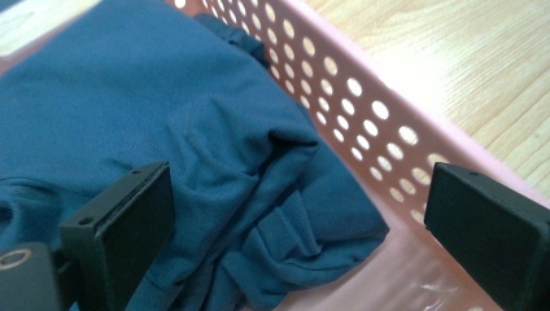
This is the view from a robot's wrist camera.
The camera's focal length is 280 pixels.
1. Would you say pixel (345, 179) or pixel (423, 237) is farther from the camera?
pixel (423, 237)
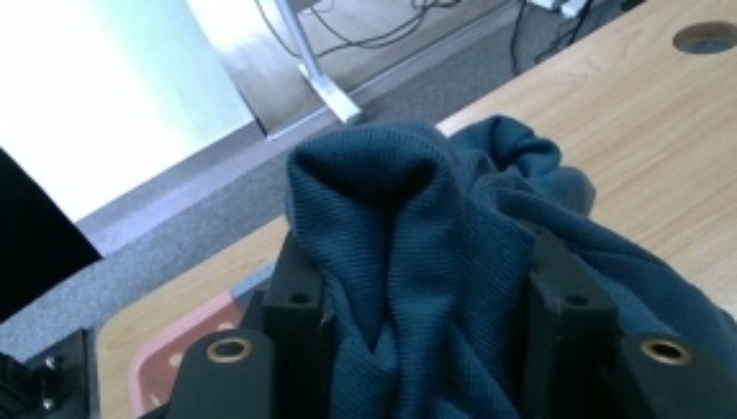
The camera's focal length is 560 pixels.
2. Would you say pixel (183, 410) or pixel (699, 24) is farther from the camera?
pixel (699, 24)
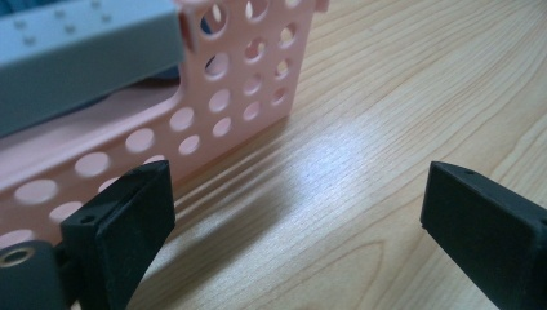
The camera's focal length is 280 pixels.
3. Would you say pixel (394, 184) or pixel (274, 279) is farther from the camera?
pixel (394, 184)
